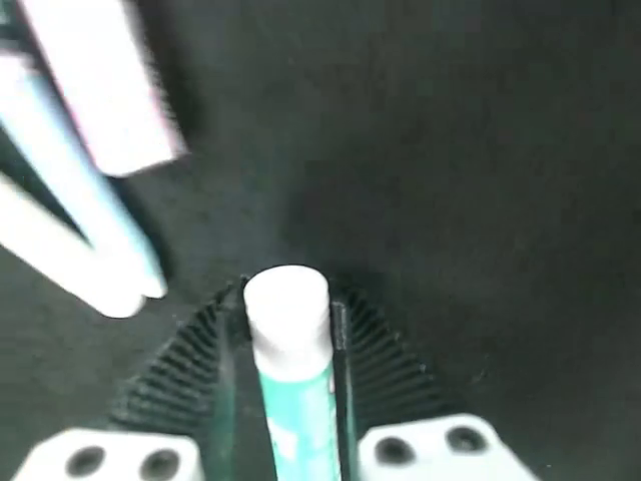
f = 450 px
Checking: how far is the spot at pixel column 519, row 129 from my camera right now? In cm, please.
13.1

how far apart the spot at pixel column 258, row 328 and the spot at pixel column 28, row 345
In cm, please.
8.2

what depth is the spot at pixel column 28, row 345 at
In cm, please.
14.5

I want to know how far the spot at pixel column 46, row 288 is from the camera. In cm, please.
13.9

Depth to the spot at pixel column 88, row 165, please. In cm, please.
12.3

